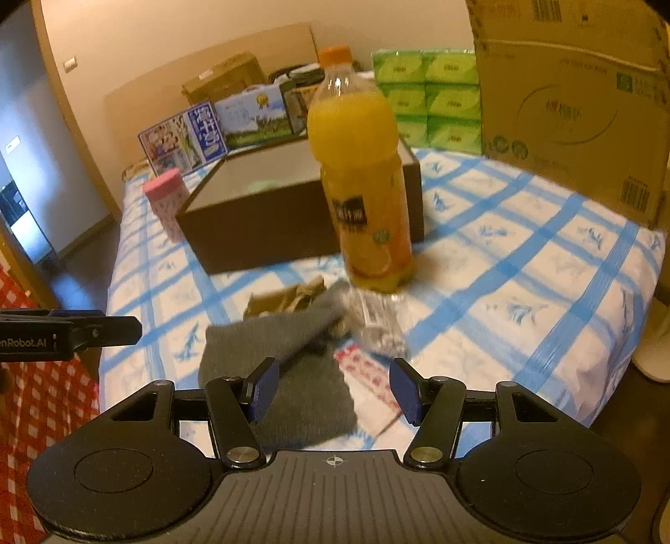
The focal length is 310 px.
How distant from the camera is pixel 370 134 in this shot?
0.25m

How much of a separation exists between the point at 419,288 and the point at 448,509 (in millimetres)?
336

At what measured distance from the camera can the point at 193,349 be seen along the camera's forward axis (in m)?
0.37

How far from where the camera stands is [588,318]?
263 mm

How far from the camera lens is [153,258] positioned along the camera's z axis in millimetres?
568

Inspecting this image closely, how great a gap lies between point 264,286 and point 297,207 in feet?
0.39

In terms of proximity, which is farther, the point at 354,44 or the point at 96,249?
the point at 96,249

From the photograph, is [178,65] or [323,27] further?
[323,27]

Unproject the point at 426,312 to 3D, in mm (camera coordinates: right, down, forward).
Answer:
(101, 26, 336)

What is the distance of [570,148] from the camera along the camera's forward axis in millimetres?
396

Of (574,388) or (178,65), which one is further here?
(178,65)

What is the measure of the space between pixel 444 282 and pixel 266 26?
78.25 inches

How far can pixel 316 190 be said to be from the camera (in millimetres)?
371

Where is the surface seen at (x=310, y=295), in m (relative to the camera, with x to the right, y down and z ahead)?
(-0.028, 0.007, 0.360)

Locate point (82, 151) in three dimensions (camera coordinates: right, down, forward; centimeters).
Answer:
(-147.6, -80.3, 124.7)

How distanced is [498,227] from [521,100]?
283 mm

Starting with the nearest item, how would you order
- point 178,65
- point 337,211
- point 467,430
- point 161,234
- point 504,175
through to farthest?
1. point 467,430
2. point 337,211
3. point 504,175
4. point 161,234
5. point 178,65

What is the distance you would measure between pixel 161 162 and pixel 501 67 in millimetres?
1026

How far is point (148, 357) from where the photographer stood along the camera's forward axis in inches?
14.65

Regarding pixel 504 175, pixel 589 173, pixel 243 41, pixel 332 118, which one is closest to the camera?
pixel 332 118

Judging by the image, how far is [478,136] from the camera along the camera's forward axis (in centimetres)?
58.2

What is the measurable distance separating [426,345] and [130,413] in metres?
0.28

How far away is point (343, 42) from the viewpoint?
1.39m
